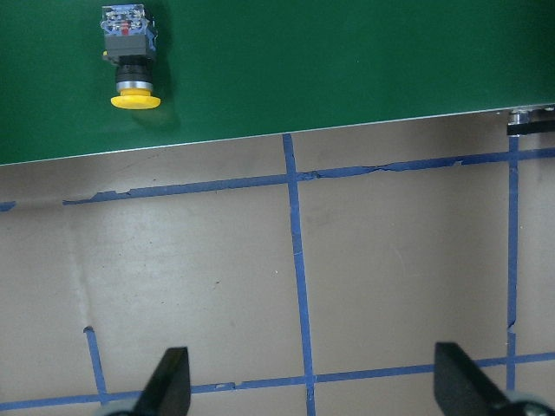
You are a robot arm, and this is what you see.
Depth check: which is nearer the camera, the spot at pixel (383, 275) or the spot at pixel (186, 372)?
spot at pixel (186, 372)
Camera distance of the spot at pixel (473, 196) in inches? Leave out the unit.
17.3
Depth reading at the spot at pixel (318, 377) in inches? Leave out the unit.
18.9
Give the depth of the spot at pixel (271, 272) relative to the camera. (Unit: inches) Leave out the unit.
17.9
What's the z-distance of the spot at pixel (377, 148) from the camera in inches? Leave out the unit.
16.9
